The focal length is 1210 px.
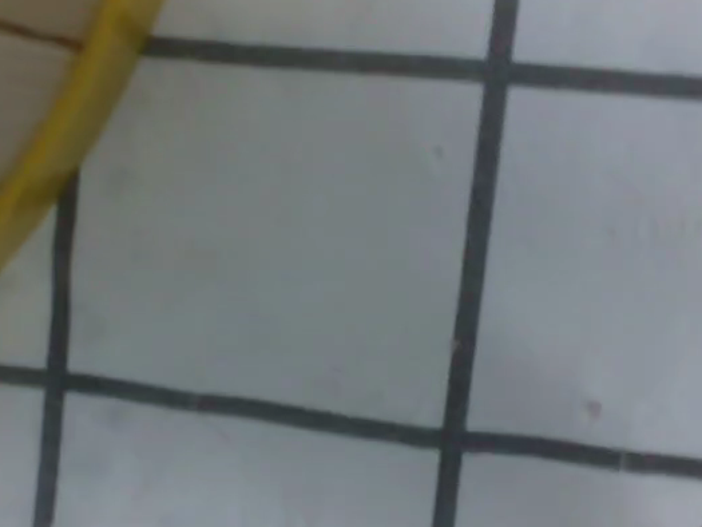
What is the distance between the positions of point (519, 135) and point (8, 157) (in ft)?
0.180

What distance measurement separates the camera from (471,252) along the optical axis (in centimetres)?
13.6

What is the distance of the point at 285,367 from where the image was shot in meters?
0.140

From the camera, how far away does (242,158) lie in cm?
13.8

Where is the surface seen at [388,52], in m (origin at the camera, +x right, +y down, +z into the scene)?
(0.004, -0.023, 0.135)

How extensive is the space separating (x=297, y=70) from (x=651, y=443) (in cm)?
5.7

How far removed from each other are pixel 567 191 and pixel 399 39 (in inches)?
0.97

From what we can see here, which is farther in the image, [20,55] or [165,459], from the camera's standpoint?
[165,459]

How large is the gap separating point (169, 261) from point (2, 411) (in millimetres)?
29

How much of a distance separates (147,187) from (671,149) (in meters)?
0.058

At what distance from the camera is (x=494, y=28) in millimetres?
134

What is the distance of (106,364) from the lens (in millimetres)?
143

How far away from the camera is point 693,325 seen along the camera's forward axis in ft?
0.441

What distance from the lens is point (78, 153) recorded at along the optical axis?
138 mm

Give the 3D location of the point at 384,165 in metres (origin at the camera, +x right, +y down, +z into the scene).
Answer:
(0.004, -0.011, 0.136)

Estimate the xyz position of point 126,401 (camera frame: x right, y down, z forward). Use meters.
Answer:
(-0.027, 0.017, 0.143)

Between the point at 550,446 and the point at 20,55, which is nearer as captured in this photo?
the point at 20,55

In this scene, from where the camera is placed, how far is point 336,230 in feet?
0.452

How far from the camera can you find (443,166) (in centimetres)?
13.6
